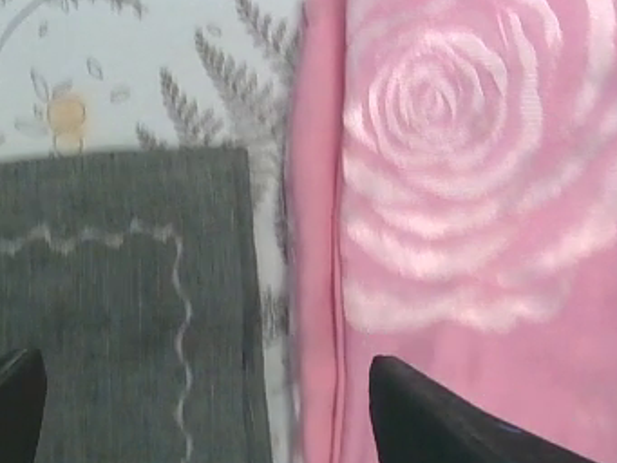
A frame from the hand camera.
Which has the larger distance to the camera, point 500,407 or point 0,373?
point 500,407
Report the depth value at point 438,387.
about 4.9 inches
Any idea how far point 482,351 is from point 438,387?
about 4.9 inches
Could you work out the distance between point 500,407 and point 203,160?
about 5.1 inches
is point 203,160 further away than 4.2 inches from cam
yes
